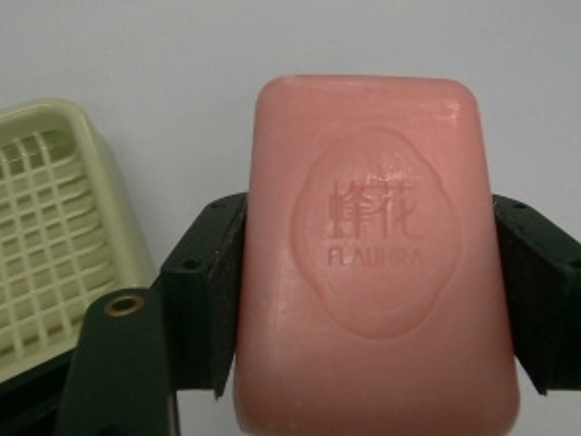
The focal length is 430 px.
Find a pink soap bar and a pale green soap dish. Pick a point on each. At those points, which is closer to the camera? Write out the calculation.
Pink soap bar: at (373, 342), depth ≈ 7.4 cm
Pale green soap dish: at (22, 240), depth ≈ 18.2 cm
Compare the depths: 7.4 < 18.2
Answer: pink soap bar
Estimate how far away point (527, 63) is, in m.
0.276
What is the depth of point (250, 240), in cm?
8.4
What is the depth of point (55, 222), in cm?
18.7
